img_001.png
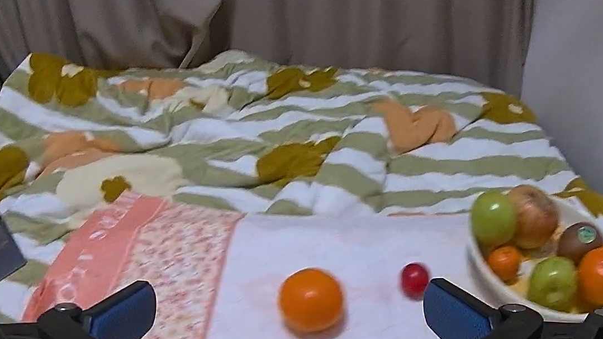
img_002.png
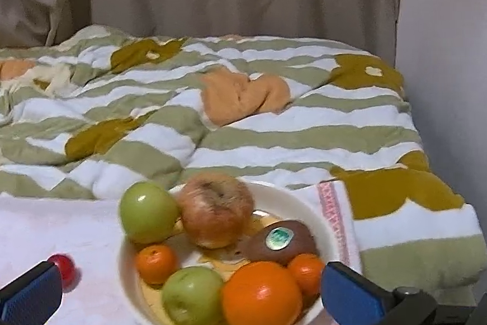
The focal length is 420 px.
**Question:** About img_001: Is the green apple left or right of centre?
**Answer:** right

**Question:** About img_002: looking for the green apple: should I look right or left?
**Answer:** left

